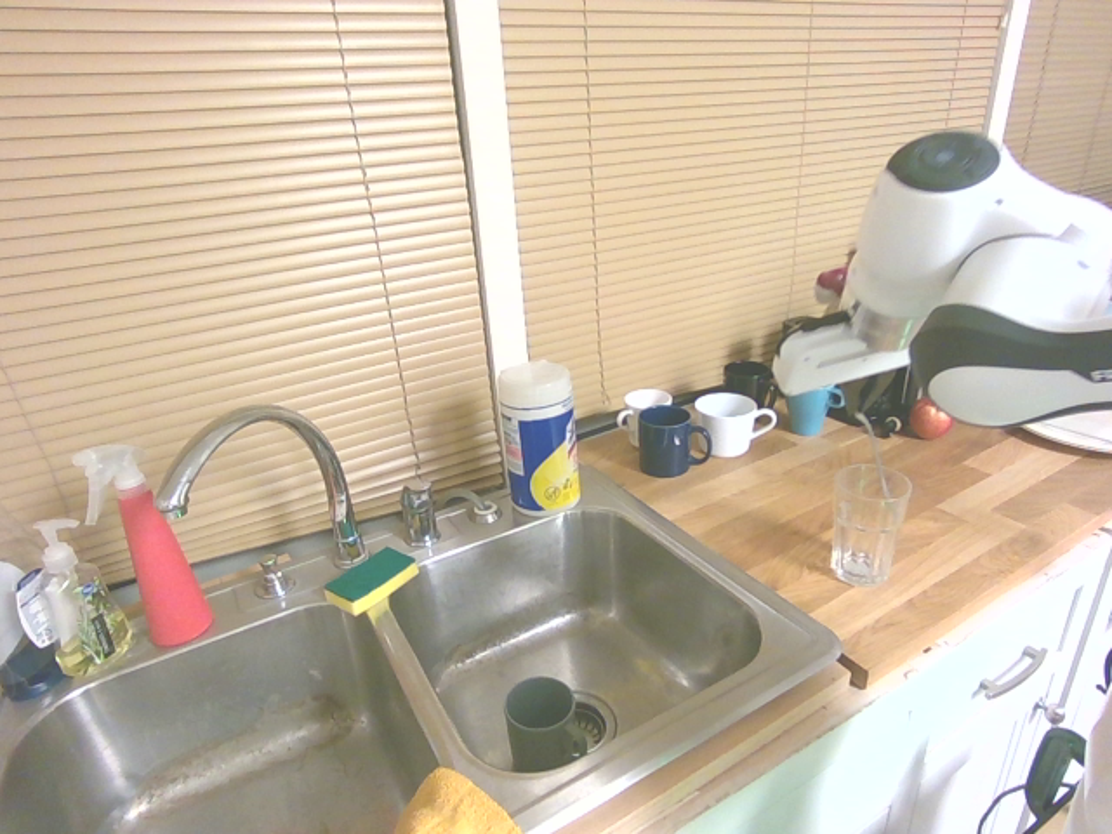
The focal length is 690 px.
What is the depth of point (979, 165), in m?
0.476
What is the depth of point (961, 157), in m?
0.486
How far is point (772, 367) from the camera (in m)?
0.697
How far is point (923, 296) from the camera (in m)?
0.489
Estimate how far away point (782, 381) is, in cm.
67.6
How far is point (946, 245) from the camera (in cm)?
49.8
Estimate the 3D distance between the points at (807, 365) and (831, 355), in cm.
2.3
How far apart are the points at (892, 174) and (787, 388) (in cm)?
23.3
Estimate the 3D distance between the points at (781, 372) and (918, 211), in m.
0.217
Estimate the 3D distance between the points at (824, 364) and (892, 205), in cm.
18.9
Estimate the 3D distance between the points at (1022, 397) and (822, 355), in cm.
24.0
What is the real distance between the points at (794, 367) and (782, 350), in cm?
2.0
